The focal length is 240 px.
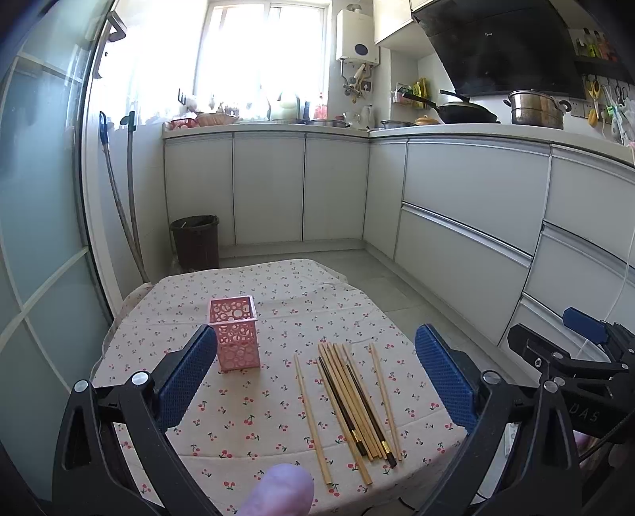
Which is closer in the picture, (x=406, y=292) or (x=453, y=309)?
(x=453, y=309)

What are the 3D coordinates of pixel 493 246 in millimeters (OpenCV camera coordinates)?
(572, -42, 650)

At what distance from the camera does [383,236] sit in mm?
1355

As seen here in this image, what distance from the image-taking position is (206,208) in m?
1.253

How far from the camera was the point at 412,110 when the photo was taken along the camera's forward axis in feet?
4.987

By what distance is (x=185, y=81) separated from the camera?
4.002 ft

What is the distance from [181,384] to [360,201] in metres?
1.516

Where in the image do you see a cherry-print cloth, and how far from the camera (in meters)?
(278, 293), 0.587 meters

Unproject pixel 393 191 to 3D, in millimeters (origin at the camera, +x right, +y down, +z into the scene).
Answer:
(394, -350, 1201)

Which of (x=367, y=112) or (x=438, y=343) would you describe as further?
(x=367, y=112)

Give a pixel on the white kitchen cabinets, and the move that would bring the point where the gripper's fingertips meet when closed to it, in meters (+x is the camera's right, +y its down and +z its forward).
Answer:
[464,190], offset (0.530, -0.283, 0.613)

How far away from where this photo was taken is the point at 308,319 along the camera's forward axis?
1.678 ft

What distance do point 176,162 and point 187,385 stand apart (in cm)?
138.2

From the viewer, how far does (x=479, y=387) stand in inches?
2.41

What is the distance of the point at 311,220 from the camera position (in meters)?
1.464

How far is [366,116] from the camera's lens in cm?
166.6

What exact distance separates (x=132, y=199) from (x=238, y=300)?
57.8 cm

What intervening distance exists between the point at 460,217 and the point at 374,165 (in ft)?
2.363

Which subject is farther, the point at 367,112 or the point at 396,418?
the point at 367,112
